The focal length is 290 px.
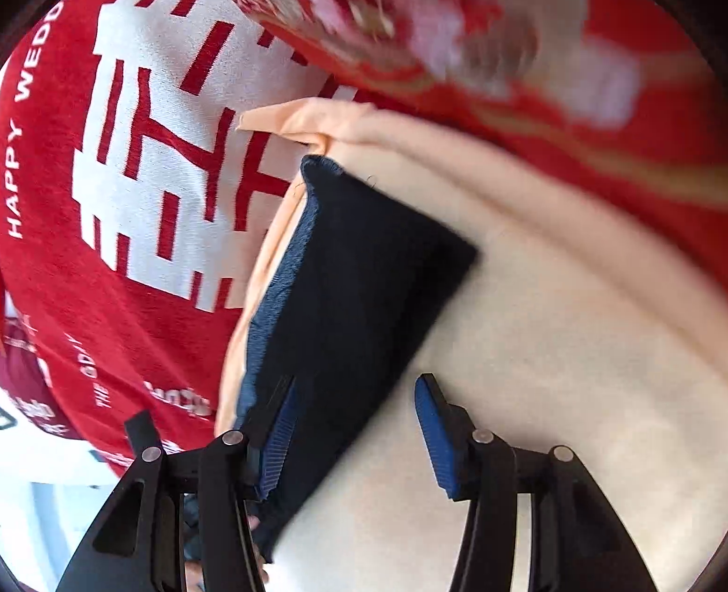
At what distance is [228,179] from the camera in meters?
0.238

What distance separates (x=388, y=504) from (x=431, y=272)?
0.121 meters

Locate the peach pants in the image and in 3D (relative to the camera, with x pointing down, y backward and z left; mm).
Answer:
(573,364), at (21, -74, -69)

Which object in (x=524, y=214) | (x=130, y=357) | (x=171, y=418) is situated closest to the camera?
(x=524, y=214)

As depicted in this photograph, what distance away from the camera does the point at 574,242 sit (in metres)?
0.077

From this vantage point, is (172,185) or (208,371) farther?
(208,371)

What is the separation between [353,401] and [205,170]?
0.239 meters

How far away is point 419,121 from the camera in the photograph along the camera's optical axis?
0.129 metres

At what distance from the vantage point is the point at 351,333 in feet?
0.463

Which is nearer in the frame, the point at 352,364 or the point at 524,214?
the point at 524,214

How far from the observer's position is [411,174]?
139 mm

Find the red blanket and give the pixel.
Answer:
[46, 280]

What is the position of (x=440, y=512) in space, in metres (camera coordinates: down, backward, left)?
(0.097, -0.099, -0.035)

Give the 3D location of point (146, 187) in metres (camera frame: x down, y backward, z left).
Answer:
(-0.111, -0.208, 0.212)

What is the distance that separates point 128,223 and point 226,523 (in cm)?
30.9

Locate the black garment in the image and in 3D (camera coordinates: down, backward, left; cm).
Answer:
(358, 280), at (-0.7, -13.7, 0.3)

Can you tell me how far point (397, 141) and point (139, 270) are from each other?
0.989ft

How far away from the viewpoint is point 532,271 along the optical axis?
0.090m

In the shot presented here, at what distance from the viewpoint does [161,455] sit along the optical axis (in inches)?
2.41

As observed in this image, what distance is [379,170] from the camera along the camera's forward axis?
15.9cm
